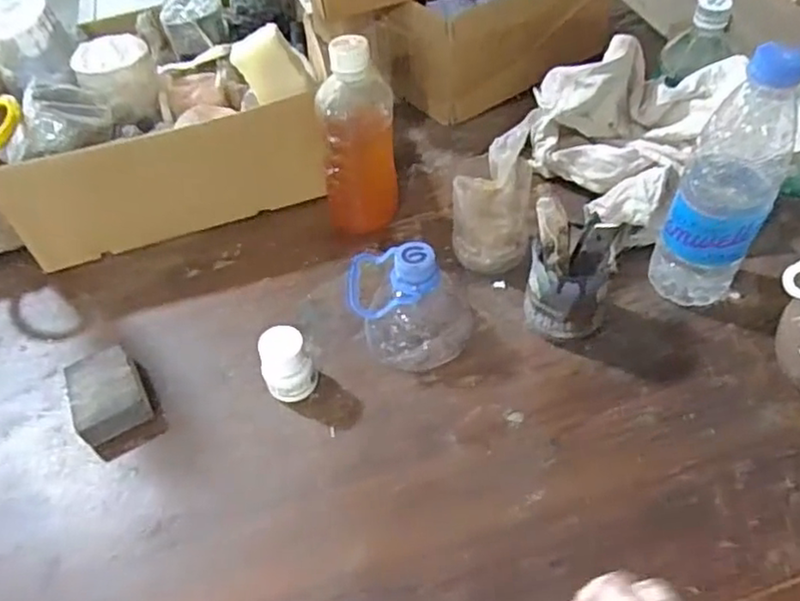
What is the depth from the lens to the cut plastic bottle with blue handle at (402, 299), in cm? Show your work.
Edge pixels: (366, 252), (424, 372)
Real size across the line of sight ≈ 10.7 cm
Size in the image = √((424 − 366)² + (372 − 252)²) = 133 px
Focal length ≈ 660 px
Distance = focal length × real size ÷ size in the image = 660 × 10.7 ÷ 133 = 53.1 cm
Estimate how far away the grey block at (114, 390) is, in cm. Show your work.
Edge pixels: (87, 356), (120, 435)
Real size across the line of sight ≈ 6.9 cm
Size in the image = √((120 − 87)² + (435 − 356)²) = 86 px
Distance = focal length × real size ÷ size in the image = 660 × 6.9 ÷ 86 = 53.0 cm
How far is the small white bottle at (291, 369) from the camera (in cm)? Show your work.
Edge pixels: (269, 327), (301, 401)
Real size across the line of sight ≈ 6.1 cm
Size in the image = √((301 − 269)² + (401 − 327)²) = 81 px
Distance = focal length × real size ÷ size in the image = 660 × 6.1 ÷ 81 = 49.7 cm
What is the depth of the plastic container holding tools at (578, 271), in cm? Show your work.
Edge pixels: (558, 199), (534, 331)
Real size across the line of sight ≈ 10.6 cm
Size in the image = √((558 − 534)² + (331 − 199)²) = 134 px
Distance = focal length × real size ÷ size in the image = 660 × 10.6 ÷ 134 = 52.2 cm
